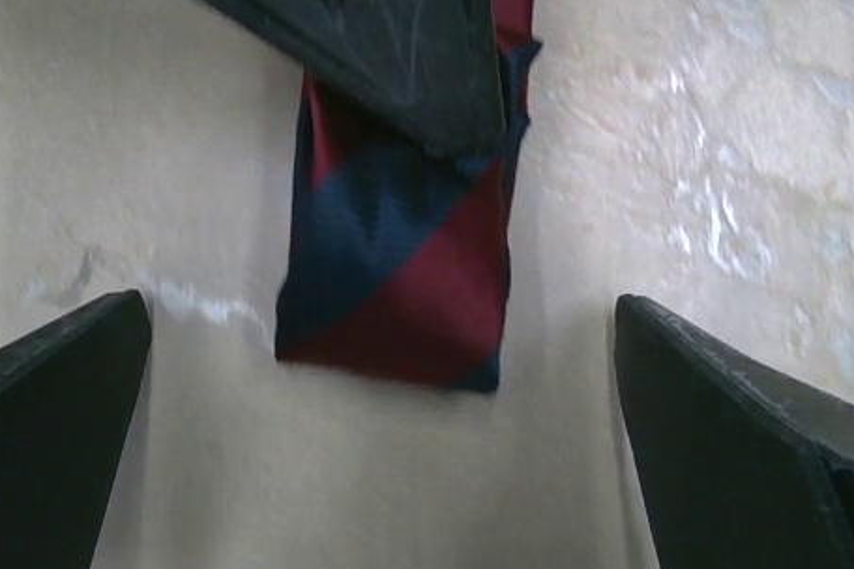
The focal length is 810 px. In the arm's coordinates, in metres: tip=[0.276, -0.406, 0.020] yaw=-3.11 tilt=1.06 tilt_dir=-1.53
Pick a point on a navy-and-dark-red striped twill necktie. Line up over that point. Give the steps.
Navy-and-dark-red striped twill necktie: pixel (397, 276)
Where the gripper would land: (376, 314)
Gap right in the image ≈ 0.004 m
Gap up in the image ≈ 0.006 m
Image right, in the arm's axes = (cos(yaw), sin(yaw)) = (cos(-3.11), sin(-3.11)) = (-1.000, -0.032)
Image up, in the arm's axes = (-sin(yaw), cos(yaw)) = (0.032, -1.000)
Move = gap right · image right + gap up · image up = 0.004 · (-1.000, -0.032) + 0.006 · (0.032, -1.000) = (-0.004, -0.006) m
Target = tip + move = (0.276, -0.406) + (-0.004, -0.006) = (0.272, -0.412) m
Length of the move = √((-0.004)² + (-0.006)²) = 0.007 m
Lined up already (within 0.02 m)? 0.007 < 0.02, so yes
